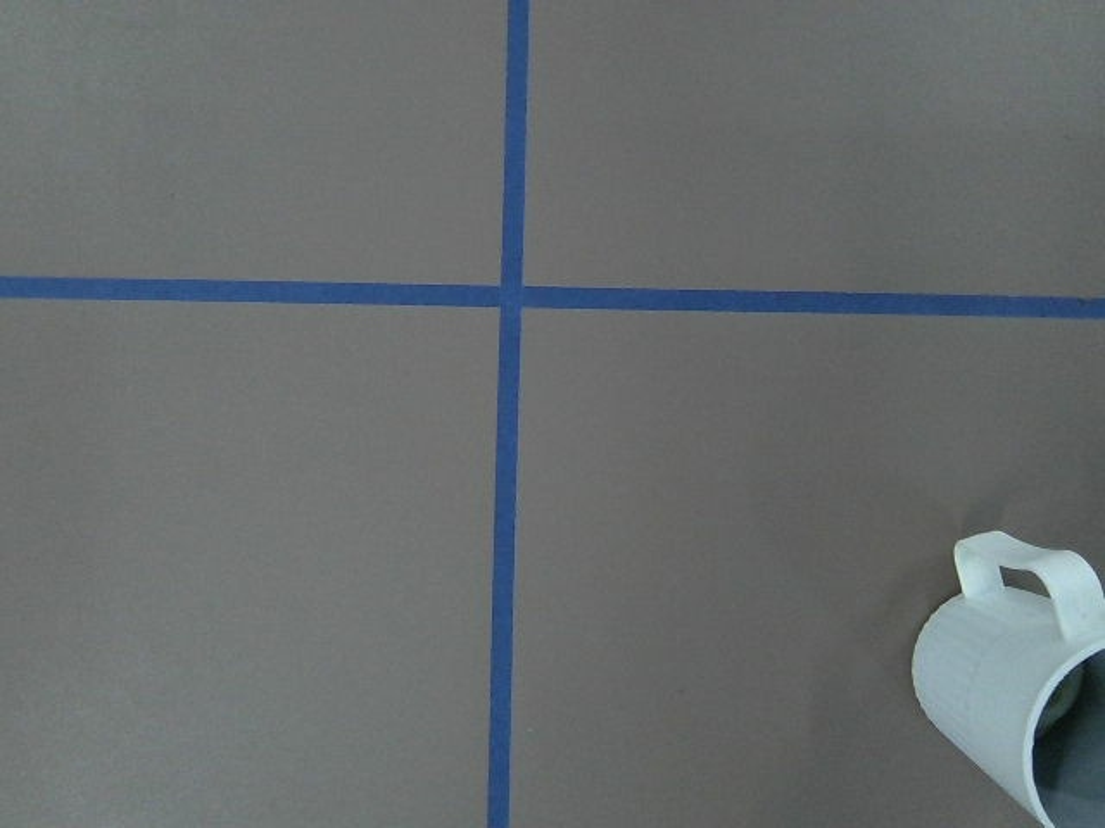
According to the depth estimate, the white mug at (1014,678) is 29.9 centimetres from the camera.
